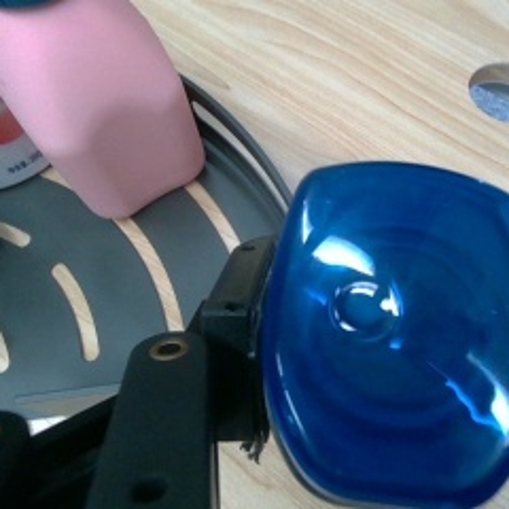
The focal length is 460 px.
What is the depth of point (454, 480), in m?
0.069
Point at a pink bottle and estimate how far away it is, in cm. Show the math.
Position in the image: (83, 71)
Edge pixels: (24, 127), (162, 48)
Size in pixels = √((162 − 24)² + (127 − 48)²) = 159 px
True size ≈ 6.2 cm
Distance from the camera = focal length × true size ÷ size in pixels = 460 × 6.2 ÷ 159 = 17.9 cm
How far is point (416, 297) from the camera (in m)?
0.079
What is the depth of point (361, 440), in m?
0.072
